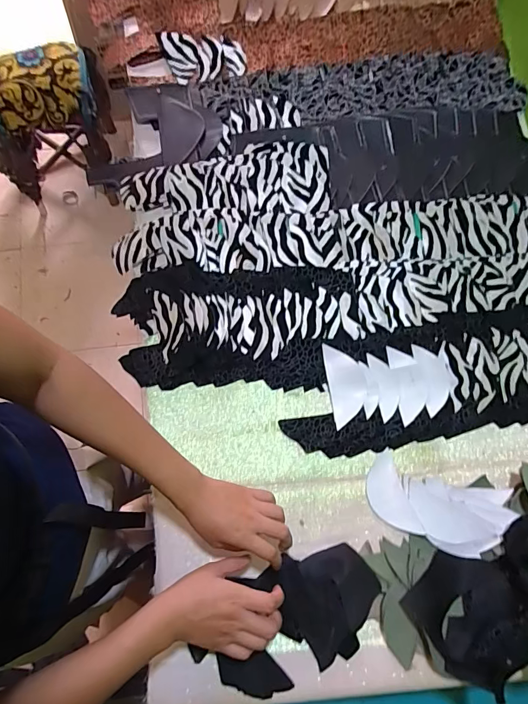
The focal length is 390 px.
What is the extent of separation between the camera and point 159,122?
2.260 ft

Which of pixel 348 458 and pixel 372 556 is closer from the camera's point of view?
pixel 372 556

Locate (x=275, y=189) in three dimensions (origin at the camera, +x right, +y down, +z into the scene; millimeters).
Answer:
(13, -223, 635)

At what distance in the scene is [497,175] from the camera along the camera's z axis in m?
0.65

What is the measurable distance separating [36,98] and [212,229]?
104.2 centimetres

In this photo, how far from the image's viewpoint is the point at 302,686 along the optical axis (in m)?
0.40

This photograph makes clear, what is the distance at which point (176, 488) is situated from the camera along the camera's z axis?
39.0 cm

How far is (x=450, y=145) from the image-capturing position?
666 millimetres

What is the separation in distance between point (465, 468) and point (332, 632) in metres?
0.27

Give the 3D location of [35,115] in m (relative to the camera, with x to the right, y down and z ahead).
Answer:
(-0.678, -0.664, 1.265)

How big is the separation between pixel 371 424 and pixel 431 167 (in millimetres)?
390

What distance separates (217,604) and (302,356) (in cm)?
32.7

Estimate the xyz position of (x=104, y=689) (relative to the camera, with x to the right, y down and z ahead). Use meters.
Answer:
(-0.143, 0.305, 0.293)

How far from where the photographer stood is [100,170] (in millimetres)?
653

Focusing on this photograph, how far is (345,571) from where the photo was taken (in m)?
0.43

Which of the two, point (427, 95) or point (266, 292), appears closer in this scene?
point (266, 292)

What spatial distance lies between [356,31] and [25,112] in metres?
0.99

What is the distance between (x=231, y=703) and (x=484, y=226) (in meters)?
0.71

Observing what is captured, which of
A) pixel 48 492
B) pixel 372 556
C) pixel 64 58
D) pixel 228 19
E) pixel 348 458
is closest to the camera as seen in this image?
pixel 48 492

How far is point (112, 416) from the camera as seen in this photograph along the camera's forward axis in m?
0.36

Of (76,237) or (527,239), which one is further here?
(76,237)

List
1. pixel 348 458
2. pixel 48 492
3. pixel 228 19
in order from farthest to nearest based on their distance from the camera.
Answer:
pixel 228 19 → pixel 348 458 → pixel 48 492

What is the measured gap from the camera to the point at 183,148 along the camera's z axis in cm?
66.5
